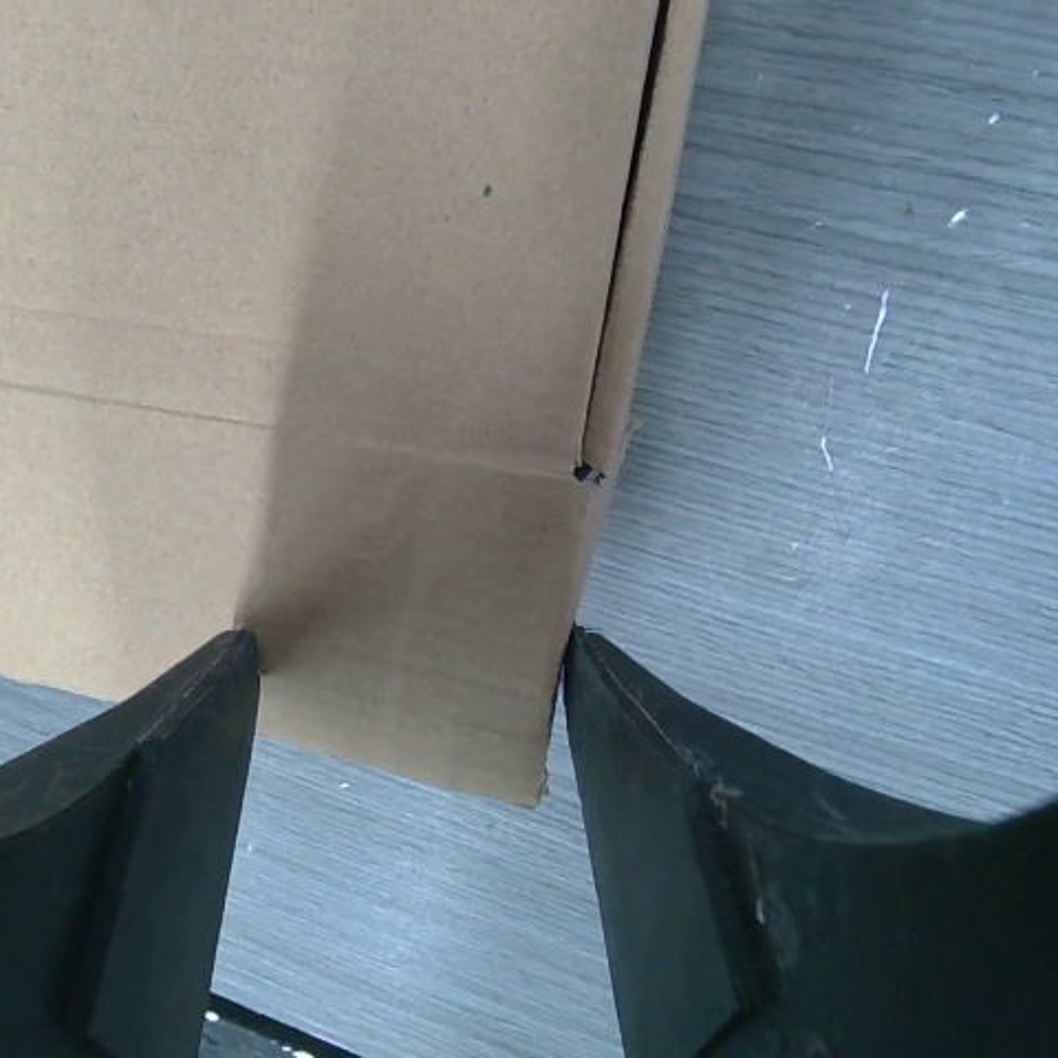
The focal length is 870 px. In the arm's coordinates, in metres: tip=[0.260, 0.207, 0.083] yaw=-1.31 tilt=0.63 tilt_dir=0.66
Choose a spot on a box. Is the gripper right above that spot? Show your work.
Box: pixel (159, 325)
Going straight down, the gripper lands at: (403, 642)
Offset right in the image ≈ -0.038 m
Offset up in the image ≈ 0.053 m
Image right, in the arm's axes = (cos(yaw), sin(yaw)) = (cos(-1.31), sin(-1.31)) = (0.258, -0.966)
Image up, in the arm's axes = (-sin(yaw), cos(yaw)) = (0.966, 0.258)
Move = offset right · image right + offset up · image up = -0.038 · (0.258, -0.966) + 0.053 · (0.966, 0.258) = (0.041, 0.050) m
Goal = tip + move = (0.260, 0.207) + (0.041, 0.050) = (0.301, 0.257) m
Distance to move = √(0.041² + 0.050²) = 0.065 m
Lined up (within 0.02 m)? 0.065 ≥ 0.02, so no
